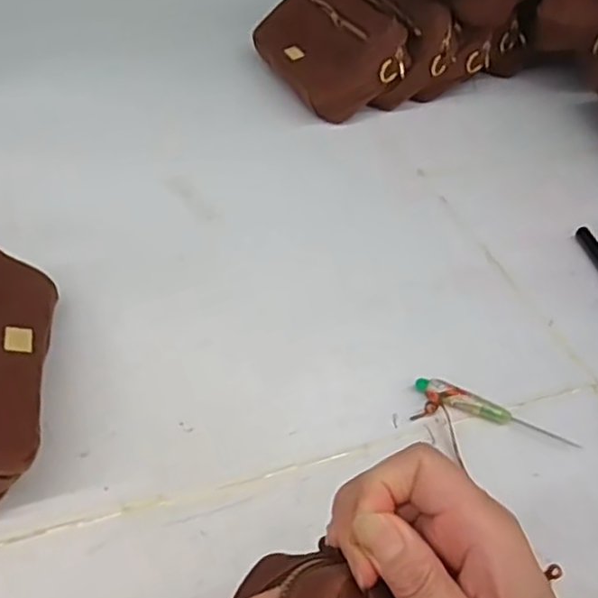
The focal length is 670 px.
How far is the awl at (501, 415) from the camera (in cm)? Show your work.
Edges: (413, 416), (580, 446)
Physical span ≈ 11.7 cm
Span in the image = √((580 − 413)² + (446 − 416)²) = 170 px
Distance = focal length × physical span ÷ span in the image = 670 × 11.7 ÷ 170 = 46.1 cm
